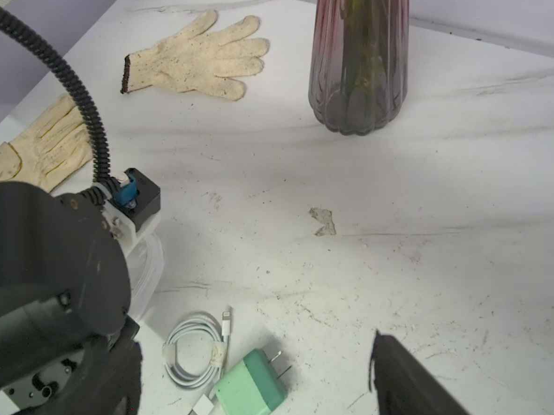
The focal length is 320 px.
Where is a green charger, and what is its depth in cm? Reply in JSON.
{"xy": [250, 393], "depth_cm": 24.8}
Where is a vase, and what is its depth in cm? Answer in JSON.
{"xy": [360, 49], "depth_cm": 27.4}
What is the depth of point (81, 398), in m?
0.07
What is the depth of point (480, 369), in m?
0.24
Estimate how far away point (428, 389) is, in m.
0.07
